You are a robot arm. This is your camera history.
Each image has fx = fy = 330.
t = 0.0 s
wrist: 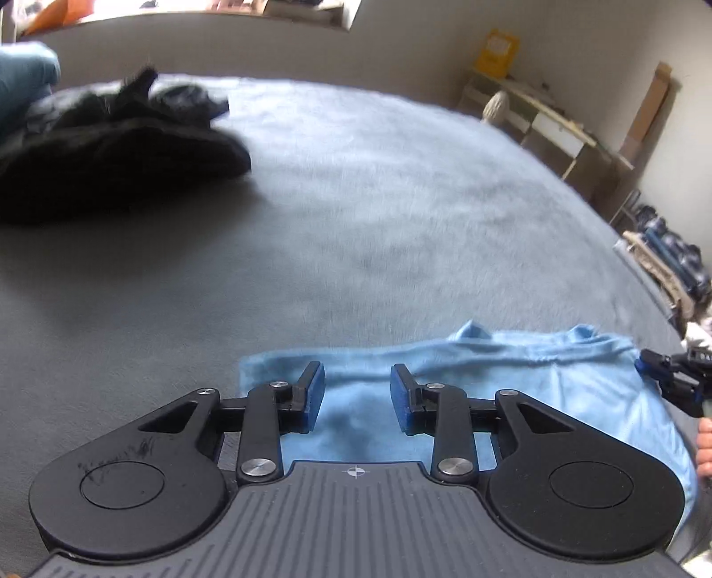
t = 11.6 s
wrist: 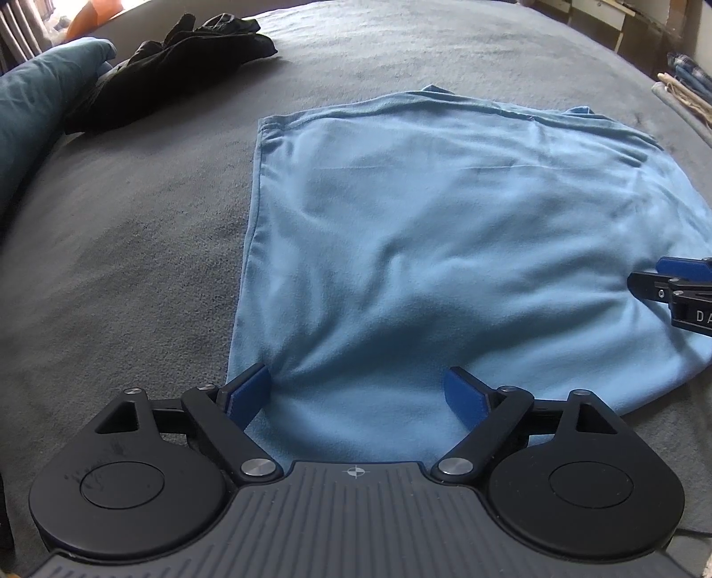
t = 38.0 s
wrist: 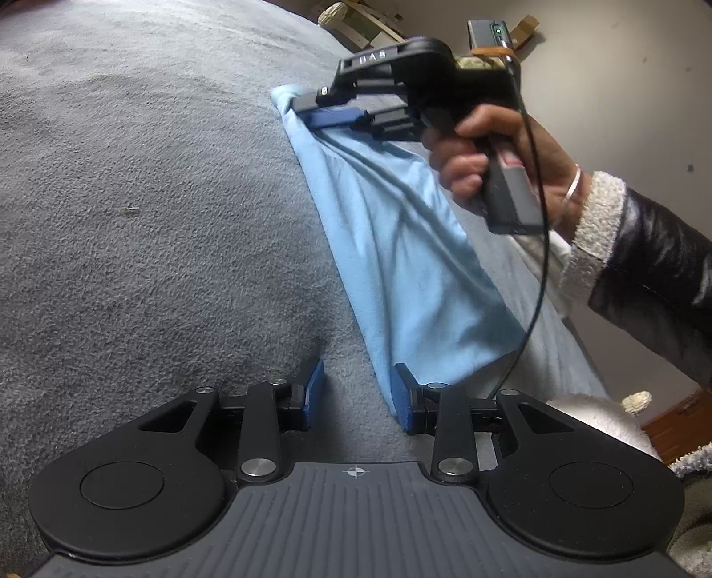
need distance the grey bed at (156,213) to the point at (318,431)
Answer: 4.7 in
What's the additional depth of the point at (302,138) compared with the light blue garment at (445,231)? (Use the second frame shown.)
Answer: 2.1 in
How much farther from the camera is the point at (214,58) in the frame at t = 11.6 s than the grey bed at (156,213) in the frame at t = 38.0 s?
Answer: 7.3 in
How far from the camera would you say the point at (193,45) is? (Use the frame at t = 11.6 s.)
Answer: 11.2 in
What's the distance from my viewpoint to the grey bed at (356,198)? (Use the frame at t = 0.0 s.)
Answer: 13.8 in
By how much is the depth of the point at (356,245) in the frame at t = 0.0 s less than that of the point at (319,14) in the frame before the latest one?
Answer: 8.5 in
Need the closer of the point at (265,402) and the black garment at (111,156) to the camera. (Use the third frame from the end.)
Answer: The point at (265,402)
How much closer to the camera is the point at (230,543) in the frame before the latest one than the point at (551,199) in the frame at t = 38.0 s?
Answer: 6.1 in
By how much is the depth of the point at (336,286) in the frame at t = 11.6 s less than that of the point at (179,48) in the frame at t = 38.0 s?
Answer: 1.5 in
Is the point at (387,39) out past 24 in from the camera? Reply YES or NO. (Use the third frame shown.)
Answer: YES
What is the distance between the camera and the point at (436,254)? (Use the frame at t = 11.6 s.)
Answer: 6.9 in
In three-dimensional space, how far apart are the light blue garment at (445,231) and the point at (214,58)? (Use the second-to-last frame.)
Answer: 14.6 in
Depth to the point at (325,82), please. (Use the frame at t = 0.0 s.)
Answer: 49.0 in
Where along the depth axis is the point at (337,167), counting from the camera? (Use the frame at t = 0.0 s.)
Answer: 15.4 in
